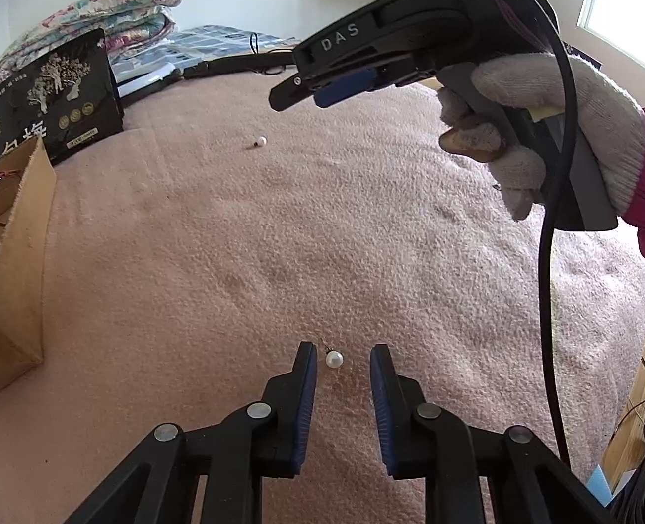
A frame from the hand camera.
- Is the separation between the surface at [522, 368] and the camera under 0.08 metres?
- No.
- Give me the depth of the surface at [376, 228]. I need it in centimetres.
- About 20.5 centimetres.
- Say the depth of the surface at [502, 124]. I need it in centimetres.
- The depth is 12.0 centimetres.
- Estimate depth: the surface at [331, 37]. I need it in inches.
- Its depth is about 4.4 inches.
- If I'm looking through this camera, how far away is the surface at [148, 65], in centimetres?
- Maybe 60.1 centimetres.
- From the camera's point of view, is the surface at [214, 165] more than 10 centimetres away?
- Yes.
